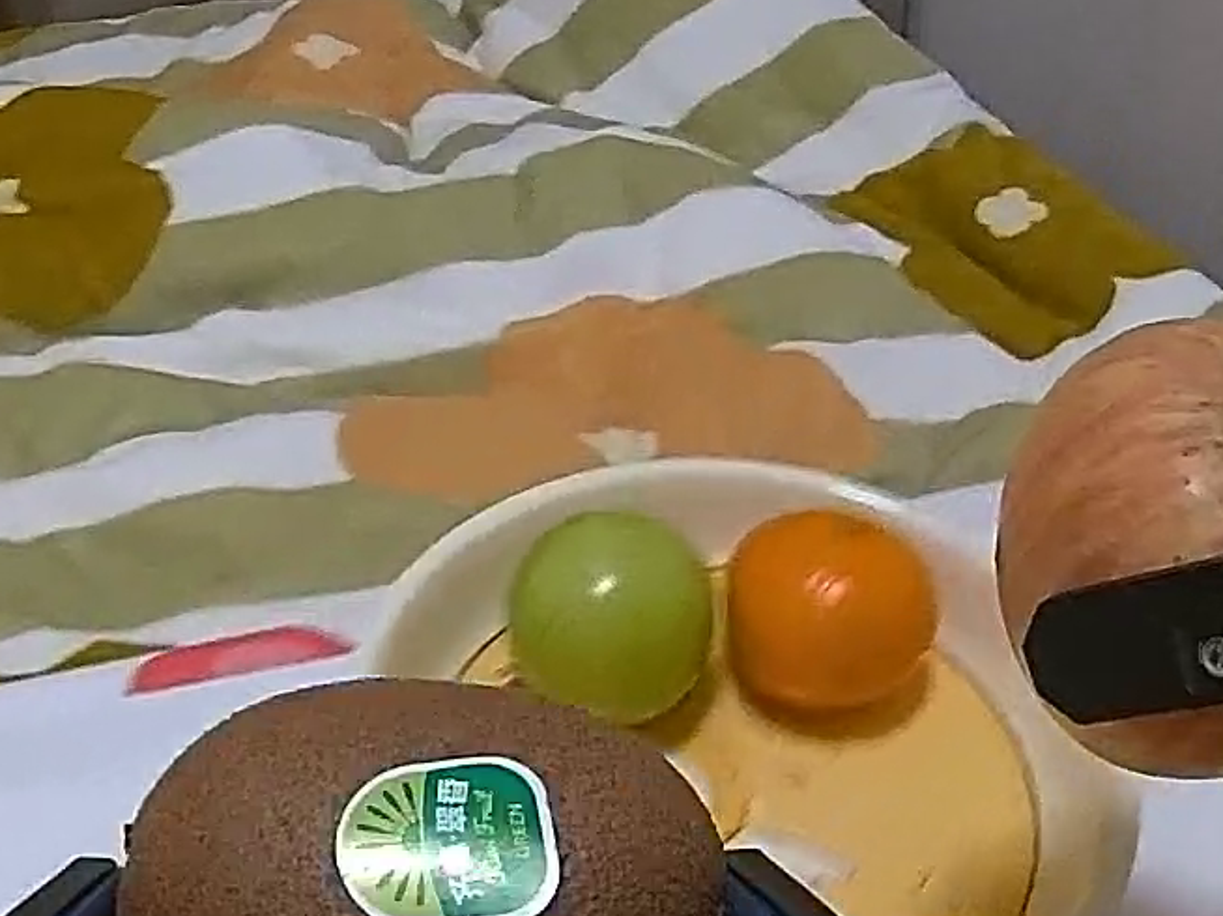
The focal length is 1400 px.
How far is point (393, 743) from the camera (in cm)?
13.4
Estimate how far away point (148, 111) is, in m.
0.92
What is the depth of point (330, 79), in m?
1.05
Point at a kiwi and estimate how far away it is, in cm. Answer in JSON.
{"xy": [434, 909], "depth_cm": 12.3}
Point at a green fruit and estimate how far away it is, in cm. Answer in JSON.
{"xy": [610, 597], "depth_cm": 34.5}
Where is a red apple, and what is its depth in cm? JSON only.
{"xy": [1182, 445], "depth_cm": 17.2}
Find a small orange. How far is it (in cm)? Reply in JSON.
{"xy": [829, 589], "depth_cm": 34.9}
